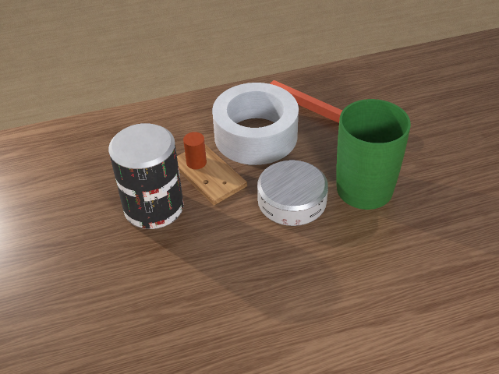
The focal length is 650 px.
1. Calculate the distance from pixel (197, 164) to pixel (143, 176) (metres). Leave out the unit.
0.131
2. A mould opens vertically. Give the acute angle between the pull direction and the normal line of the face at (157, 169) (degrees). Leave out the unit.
90
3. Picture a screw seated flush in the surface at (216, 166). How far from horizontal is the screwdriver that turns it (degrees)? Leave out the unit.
90
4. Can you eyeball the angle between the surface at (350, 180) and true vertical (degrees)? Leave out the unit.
3
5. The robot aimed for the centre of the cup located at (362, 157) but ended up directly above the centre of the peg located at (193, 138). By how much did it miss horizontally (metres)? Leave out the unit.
0.219
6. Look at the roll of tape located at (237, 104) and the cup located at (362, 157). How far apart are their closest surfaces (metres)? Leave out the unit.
0.076
